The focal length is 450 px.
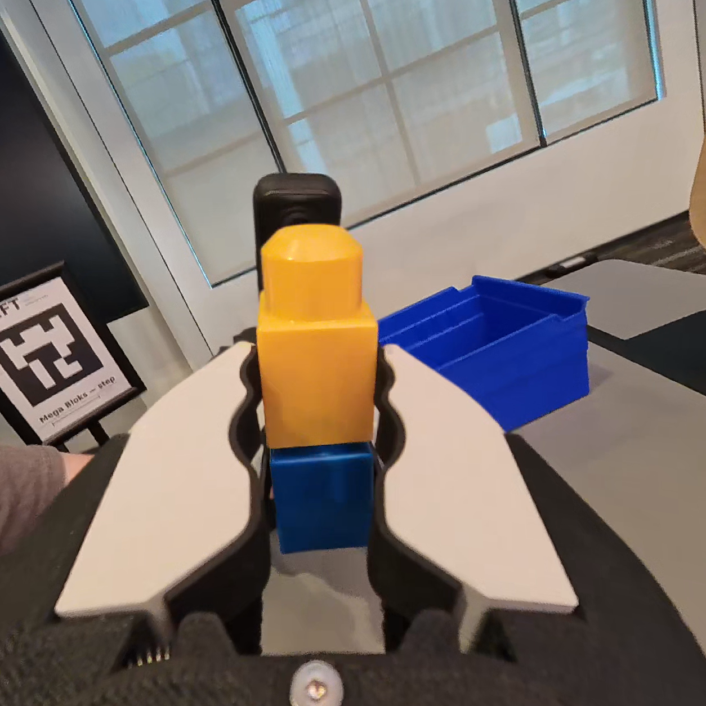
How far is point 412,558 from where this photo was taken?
0.068 meters

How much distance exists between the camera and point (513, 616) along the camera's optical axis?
6.1 centimetres

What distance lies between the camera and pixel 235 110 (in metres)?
2.686

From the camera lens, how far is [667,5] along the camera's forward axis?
2.763m

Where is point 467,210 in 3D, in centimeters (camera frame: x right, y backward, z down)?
(69.9, -294.3, -87.2)

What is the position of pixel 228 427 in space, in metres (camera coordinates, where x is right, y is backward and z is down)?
(-0.027, -0.093, 0.016)

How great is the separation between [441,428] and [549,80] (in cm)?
339.8

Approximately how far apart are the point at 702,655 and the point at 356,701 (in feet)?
0.148

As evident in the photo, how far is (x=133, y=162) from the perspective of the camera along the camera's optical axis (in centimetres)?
262.0

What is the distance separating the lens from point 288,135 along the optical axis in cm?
276.0

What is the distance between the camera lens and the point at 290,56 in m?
2.648

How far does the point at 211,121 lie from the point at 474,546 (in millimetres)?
3073

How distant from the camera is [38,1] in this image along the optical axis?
92.47 inches

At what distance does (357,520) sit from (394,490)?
7.1 cm

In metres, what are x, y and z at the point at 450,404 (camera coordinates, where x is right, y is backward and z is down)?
(0.021, -0.103, 0.012)

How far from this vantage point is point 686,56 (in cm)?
285.3
